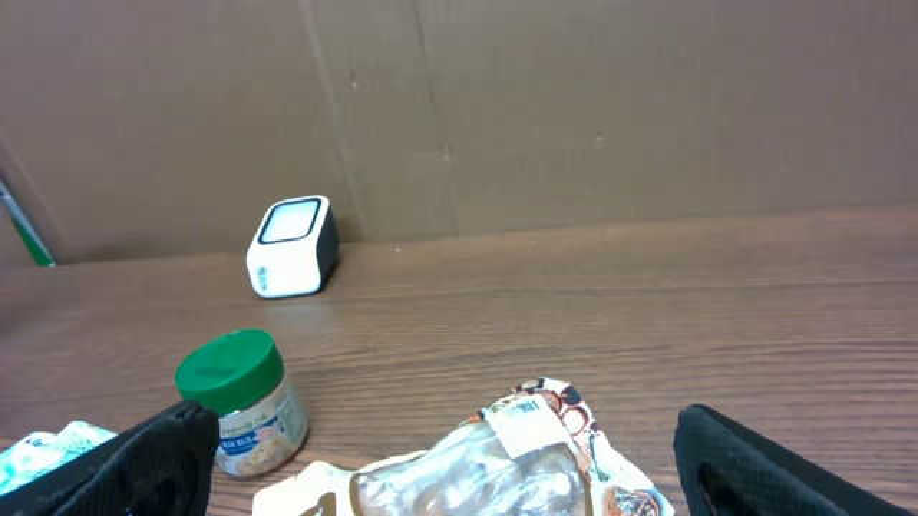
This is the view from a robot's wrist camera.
1. If the true camera distance of the white box-shaped scanner were mistakenly recorded as the distance of the jar, would the recorded value for the jar be too low or too high?
too high
2. If the items were listed from top to bottom as they appear in the image, would the white box-shaped scanner come before the jar?
yes
3. If a torch held at the camera lights two identical objects, which ends up lit more weakly, the jar or the white box-shaped scanner?
the white box-shaped scanner
